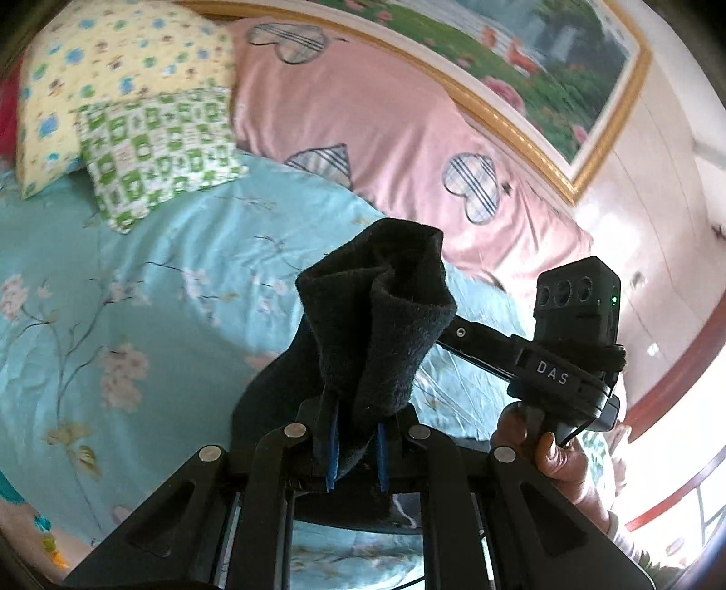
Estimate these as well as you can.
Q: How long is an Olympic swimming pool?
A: 50 metres
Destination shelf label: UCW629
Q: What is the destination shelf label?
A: The destination shelf label is UCW629.
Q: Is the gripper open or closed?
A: Closed on dark fabric
Q: Find the distance between the green checked pillow at x=159, y=145 and the pink heart-print quilt at x=386, y=136. Use metres.
A: 0.469
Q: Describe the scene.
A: A bed with a blue floral sheet has several pillows on it, and a gold-framed picture hangs above. In front, a black gripper holds a piece of dark fabric. A person's hand is visible on the right, holding a black device marked DAS.
Q: Quick one: depth of the pink heart-print quilt at x=386, y=136? Use metres.
A: 0.549
